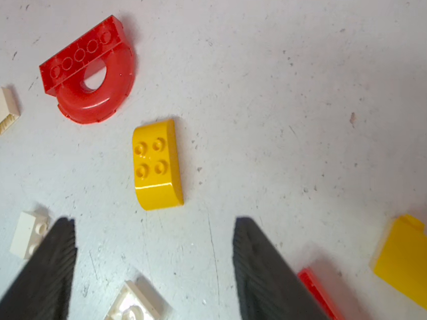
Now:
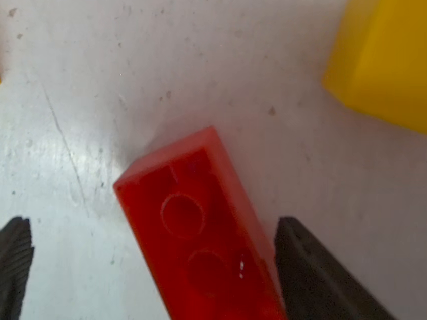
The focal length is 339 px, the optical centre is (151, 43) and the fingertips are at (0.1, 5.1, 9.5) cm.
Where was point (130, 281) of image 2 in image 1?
out of view
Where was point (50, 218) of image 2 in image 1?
[194, 298]
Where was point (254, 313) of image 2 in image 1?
out of view
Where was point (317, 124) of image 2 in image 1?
[365, 288]
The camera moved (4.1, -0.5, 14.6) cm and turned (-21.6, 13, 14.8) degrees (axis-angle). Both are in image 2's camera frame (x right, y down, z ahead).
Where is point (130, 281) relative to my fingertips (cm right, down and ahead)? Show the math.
Same point in image 1: out of view, so can't triangulate
Depth by eye: about 12.9 cm
Right of the camera: about -0.8 cm
Down from the camera: about 8.4 cm
From the fingertips = (right, down, depth) - fingertips = (-0.8, 8.4, 12.9) - (0.1, 5.1, 9.5) = (-0.9, 3.3, 3.4) cm
Between the fingers? no
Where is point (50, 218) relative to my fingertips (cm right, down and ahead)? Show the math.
Same point in image 1: (194, 298)
Lens distortion: small
With the camera's turn undone = (194, 298) rotated by (21.6, -13, -14.8) degrees = (154, 128)
Disparity in x = 154 - 50 = 104 px
Pixels from centre = 154 - 151 = 3 px
Depth = (focal length * move right - pixels from centre * move ahead) / disparity = (339 * 4.1 - 3 * 14.6) / 104 = (1389.9 - 43.8) / 104 = 1346.1 / 104 = 12.9 cm
Right of the camera: about -3.9 cm
Down from the camera: about 6.3 cm
From the fingertips = (right, down, depth) - fingertips = (-3.9, 6.3, 12.9) - (0.1, 5.1, 9.5) = (-4.0, 1.2, 3.4) cm
Between the fingers? no
